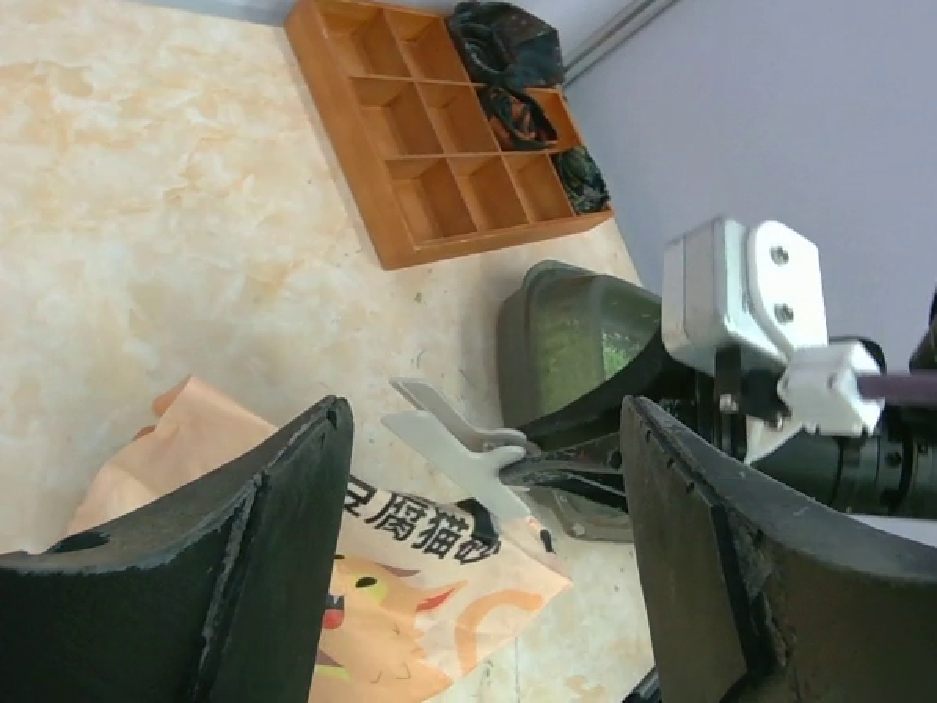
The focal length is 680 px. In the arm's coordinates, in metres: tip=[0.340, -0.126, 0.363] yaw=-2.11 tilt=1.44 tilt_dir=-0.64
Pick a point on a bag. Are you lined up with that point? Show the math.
Bag: pixel (448, 576)
Spot straight below the gripper: (112, 601)
Offset right in the image ~ 0.146 m
Offset up in the image ~ 0.014 m
Image right, in the arm's axes = (cos(yaw), sin(yaw)) = (cos(-2.11), sin(-2.11)) = (-0.513, -0.858)
Image up, in the arm's axes = (-sin(yaw), cos(yaw)) = (0.858, -0.513)
Move = offset right * image right + offset up * image up = 0.146 * (-0.513, -0.858) + 0.014 * (0.858, -0.513) = (-0.063, -0.132) m
New position = tip + move = (0.340, -0.126) + (-0.063, -0.132) = (0.277, -0.258) m
Distance to move = sqrt((-0.063)**2 + (-0.132)**2) = 0.146 m
Lined up (within 0.02 m)? 0.146 >= 0.02, so no
